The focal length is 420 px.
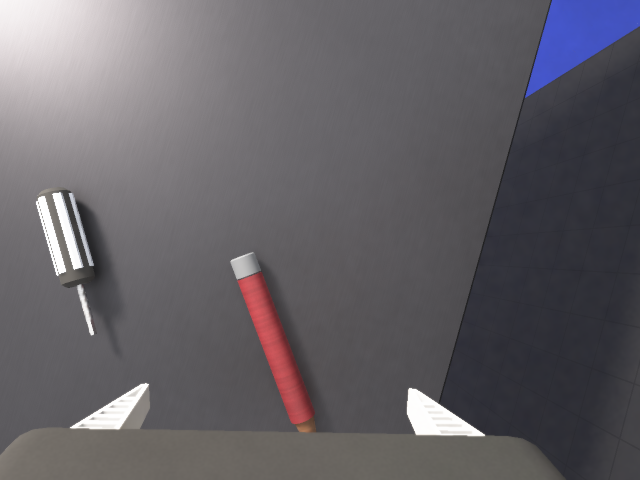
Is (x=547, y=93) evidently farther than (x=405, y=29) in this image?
Yes

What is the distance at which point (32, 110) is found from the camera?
280 mm

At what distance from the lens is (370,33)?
307 millimetres

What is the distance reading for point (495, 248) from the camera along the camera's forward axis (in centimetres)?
79.8

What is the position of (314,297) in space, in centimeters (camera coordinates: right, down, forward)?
(-0.5, 4.1, 29.7)

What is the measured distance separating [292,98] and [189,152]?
83 millimetres

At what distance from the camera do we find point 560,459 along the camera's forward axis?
0.509 m

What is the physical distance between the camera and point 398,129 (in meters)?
0.307

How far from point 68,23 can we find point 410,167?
266 mm

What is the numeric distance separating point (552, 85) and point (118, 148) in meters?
0.763

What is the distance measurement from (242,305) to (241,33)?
19.5 centimetres

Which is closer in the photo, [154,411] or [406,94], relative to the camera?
[154,411]

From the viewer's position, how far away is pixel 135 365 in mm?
282

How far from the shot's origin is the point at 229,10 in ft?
0.974

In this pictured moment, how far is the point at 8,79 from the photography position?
27.9 centimetres

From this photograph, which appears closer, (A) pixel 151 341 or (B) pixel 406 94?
(A) pixel 151 341

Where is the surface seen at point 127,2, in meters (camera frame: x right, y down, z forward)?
(-0.139, -0.171, 0.290)
